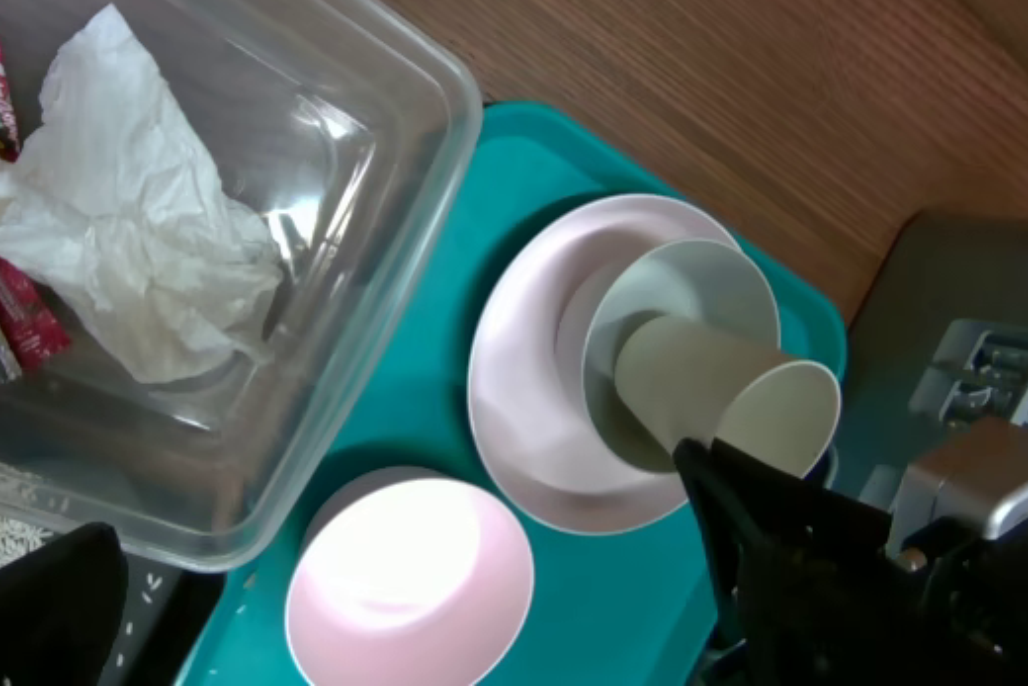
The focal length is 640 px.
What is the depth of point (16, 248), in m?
0.218
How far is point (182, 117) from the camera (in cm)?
24.7
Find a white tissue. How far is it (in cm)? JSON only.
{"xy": [109, 214], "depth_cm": 24.0}
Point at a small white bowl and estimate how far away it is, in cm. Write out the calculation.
Position in the image: (414, 578)
Endpoints: (293, 576), (532, 576)
Size in pixels = 532 − 293 = 239 px
Real size ≈ 11.5 cm
Depth = focal length × real size ÷ size in pixels = 640 × 11.5 ÷ 239 = 30.8 cm
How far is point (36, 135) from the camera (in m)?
0.223
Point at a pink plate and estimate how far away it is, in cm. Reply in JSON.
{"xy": [554, 467], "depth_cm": 35.7}
